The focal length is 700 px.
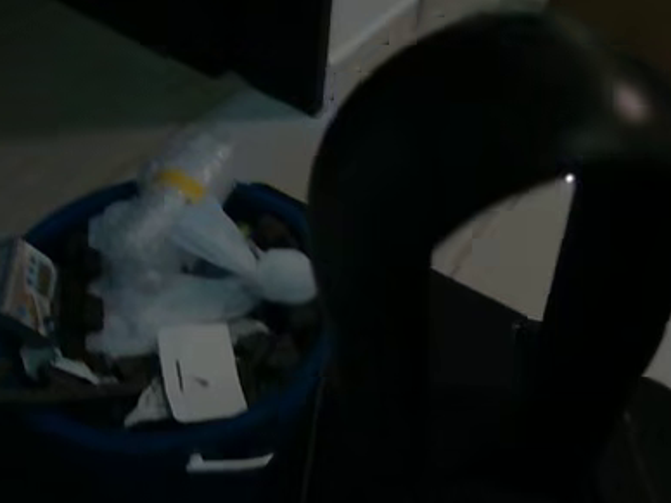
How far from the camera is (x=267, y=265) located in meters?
0.581

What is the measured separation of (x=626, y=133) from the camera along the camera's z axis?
0.040 meters

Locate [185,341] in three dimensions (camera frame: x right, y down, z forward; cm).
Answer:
(-11.6, 7.1, 55.5)

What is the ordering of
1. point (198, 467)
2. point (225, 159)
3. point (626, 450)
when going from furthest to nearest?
point (225, 159) → point (198, 467) → point (626, 450)

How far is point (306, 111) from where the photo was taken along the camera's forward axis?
1.158 meters

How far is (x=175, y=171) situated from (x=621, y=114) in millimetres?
585

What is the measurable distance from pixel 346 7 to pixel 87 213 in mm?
611

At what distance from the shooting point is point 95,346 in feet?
1.847

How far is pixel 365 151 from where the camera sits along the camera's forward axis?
0.046 m

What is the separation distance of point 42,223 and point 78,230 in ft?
0.099

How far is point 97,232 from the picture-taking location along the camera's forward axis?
62.2 centimetres

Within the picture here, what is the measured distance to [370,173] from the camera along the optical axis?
0.046 metres

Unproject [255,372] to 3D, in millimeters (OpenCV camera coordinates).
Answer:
(-64, 98, 568)

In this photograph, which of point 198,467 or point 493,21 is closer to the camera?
point 493,21

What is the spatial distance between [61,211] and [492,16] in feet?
2.081

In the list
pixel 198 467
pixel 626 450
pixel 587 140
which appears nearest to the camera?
pixel 587 140

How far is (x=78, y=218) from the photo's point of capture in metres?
0.636

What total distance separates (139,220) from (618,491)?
559 millimetres

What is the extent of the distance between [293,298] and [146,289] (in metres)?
0.122

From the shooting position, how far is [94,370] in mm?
538

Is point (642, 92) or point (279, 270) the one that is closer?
point (642, 92)

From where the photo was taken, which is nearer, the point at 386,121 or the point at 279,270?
the point at 386,121

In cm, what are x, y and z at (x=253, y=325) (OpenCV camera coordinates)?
(-7.0, 6.5, 60.7)
